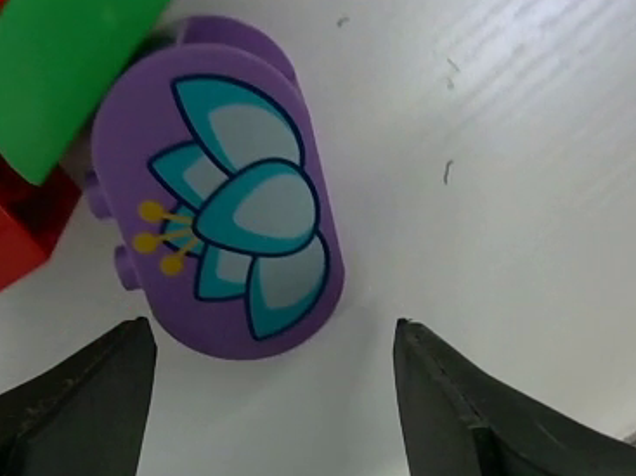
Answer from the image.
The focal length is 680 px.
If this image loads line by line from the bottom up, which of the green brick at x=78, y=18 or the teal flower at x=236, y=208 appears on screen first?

the teal flower

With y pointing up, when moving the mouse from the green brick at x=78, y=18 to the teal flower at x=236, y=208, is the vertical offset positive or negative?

negative

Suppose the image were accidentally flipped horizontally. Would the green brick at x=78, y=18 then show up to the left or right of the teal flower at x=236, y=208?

right

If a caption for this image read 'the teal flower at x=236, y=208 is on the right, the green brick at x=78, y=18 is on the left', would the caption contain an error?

no

